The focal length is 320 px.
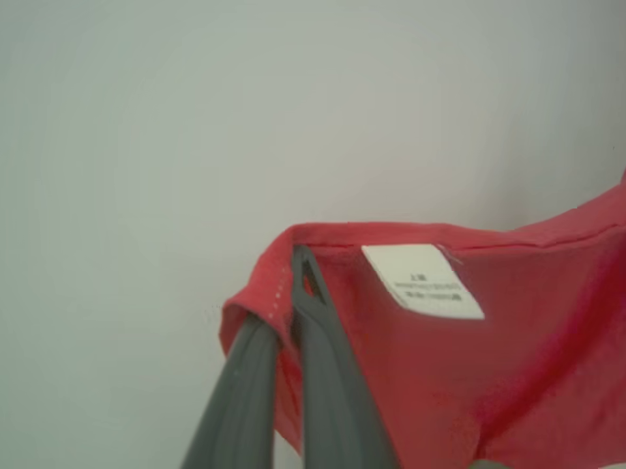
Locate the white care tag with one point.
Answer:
(421, 280)

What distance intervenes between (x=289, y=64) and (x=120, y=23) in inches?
6.56

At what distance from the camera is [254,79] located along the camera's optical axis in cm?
33.1

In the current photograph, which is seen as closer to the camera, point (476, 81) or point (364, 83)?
point (364, 83)

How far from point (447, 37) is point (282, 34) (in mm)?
225

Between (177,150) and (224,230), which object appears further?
(224,230)

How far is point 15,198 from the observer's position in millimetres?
232

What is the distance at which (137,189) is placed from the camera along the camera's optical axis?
0.930ft

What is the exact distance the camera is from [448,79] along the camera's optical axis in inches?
16.95

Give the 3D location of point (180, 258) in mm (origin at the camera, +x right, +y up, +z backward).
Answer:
(-133, -24, -305)

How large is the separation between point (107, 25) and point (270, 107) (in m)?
0.165

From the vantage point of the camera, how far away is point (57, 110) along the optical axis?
0.251 metres

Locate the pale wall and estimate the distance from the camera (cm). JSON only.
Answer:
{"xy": [63, 163], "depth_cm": 25.3}

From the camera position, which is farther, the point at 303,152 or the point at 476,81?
the point at 476,81

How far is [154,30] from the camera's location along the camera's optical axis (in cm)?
28.3

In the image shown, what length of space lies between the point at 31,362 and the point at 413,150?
465mm

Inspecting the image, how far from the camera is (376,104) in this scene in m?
0.399

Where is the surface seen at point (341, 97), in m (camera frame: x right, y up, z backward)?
(0.033, 0.161, -0.379)

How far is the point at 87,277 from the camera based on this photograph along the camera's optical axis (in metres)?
0.234
